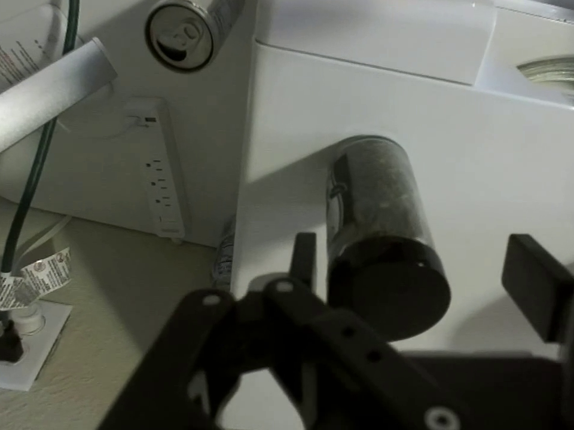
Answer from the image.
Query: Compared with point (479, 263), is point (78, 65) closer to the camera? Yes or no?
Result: No
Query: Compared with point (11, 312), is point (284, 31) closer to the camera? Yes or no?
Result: Yes
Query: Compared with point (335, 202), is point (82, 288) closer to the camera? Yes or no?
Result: No
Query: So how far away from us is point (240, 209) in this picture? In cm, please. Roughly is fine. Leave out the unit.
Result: 25
